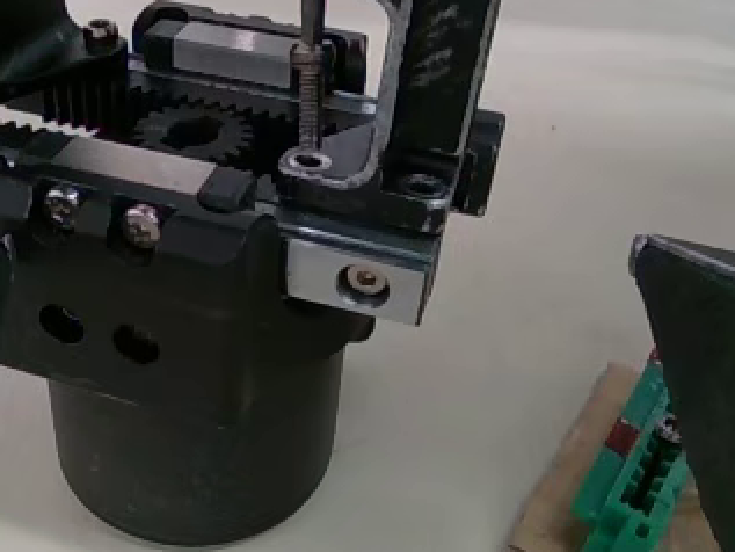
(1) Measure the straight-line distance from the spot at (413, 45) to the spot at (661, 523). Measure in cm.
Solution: About 9.0 centimeters
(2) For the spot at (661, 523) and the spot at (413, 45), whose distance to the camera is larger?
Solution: The spot at (661, 523)
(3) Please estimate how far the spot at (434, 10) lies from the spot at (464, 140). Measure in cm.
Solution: About 1.6 centimeters
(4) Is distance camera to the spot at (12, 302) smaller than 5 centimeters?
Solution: No
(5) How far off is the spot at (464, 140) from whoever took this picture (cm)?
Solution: About 10.1 centimeters
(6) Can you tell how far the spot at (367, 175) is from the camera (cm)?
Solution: About 10.0 centimeters
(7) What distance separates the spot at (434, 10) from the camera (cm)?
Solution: About 9.1 centimeters
